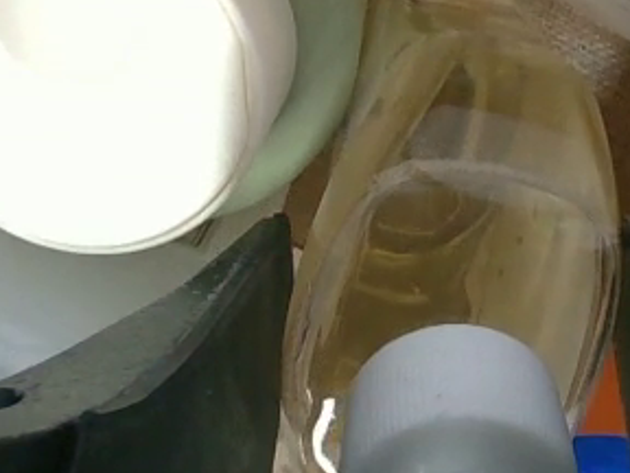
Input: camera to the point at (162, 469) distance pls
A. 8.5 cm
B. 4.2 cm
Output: A.
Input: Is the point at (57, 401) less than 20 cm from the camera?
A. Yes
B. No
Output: A.
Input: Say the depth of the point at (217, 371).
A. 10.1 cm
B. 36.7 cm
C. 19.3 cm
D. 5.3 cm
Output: A.
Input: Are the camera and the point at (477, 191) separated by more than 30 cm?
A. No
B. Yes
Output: A.
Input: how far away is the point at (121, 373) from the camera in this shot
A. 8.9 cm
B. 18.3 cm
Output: A.
